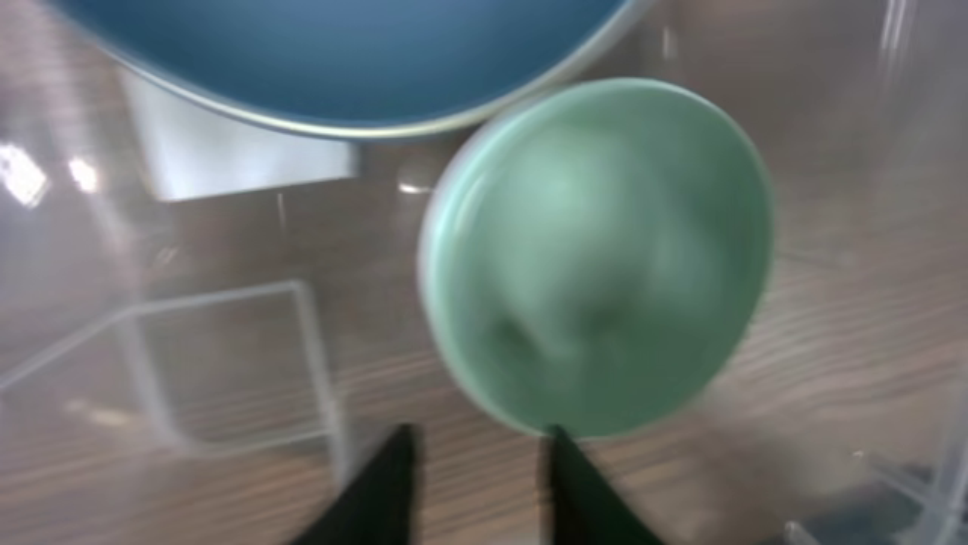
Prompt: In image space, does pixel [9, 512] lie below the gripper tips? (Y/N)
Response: Y

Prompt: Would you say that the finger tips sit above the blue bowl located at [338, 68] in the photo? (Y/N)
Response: N

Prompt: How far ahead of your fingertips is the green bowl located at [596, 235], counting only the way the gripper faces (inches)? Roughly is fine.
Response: 5 inches

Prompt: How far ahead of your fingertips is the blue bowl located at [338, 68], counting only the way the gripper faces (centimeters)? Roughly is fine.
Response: 11 centimeters

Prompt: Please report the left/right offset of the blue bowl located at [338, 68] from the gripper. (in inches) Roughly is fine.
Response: left: 2 inches

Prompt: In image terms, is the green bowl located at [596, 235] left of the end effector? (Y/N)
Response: N

